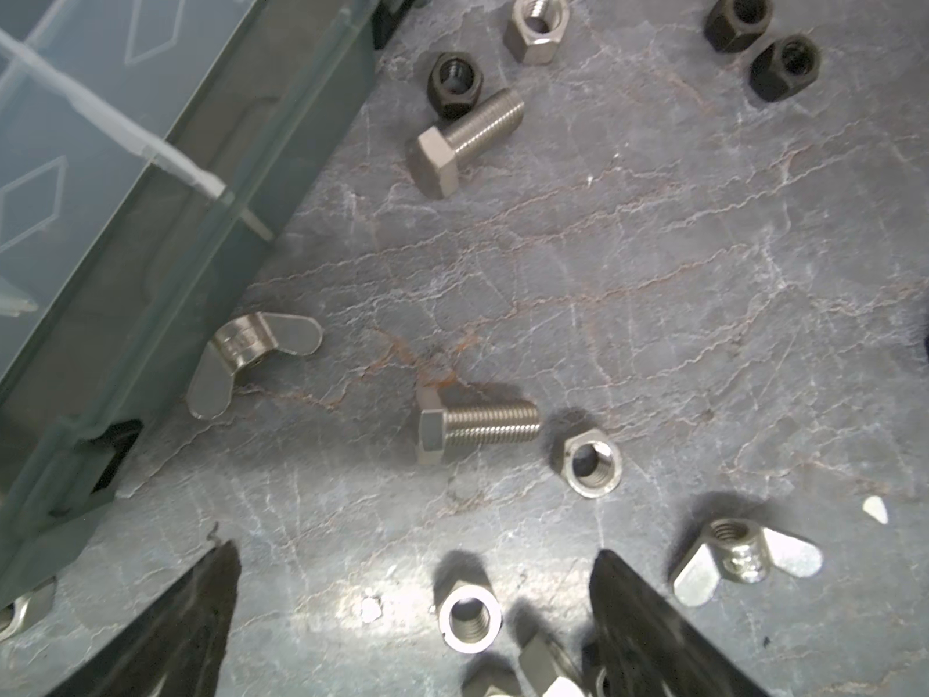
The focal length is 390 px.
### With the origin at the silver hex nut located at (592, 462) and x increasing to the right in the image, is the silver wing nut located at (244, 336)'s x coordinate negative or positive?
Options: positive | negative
negative

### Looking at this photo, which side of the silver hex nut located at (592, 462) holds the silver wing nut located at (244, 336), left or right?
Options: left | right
left

